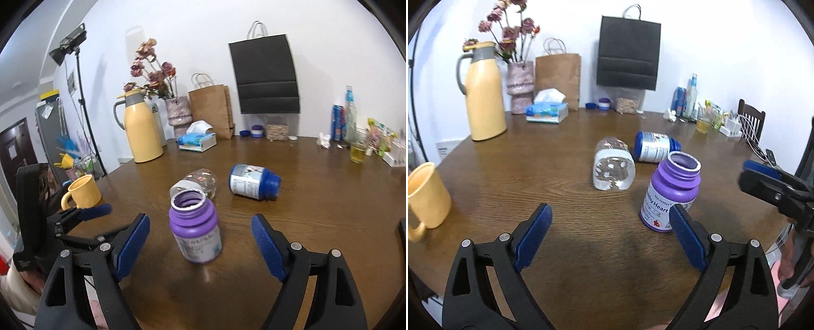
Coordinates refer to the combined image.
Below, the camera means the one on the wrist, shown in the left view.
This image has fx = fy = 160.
true width of the purple bottle seen at (194, 228) = 2.3 inches
the yellow thermos seen at (142, 132) vs the black bag seen at (267, 76) closest = The black bag
the round wooden table seen at (317, 203) depth = 9.7 inches
the purple bottle seen at (194, 228) depth = 6.6 inches
